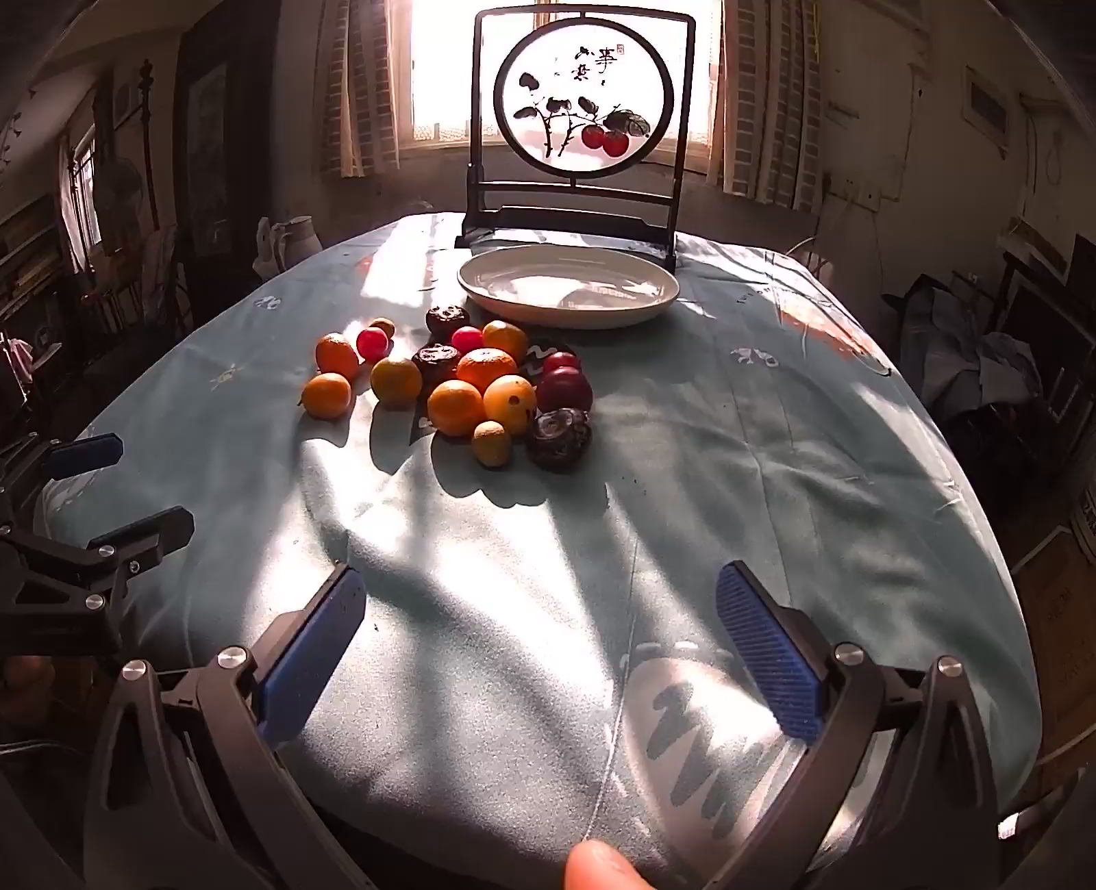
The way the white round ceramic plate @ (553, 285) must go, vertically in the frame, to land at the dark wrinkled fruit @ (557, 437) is down.
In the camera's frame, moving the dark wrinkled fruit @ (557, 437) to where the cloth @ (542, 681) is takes 1 centimetre to the left, 10 centimetres down and 11 centimetres back.
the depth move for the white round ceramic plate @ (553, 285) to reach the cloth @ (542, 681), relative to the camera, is closer
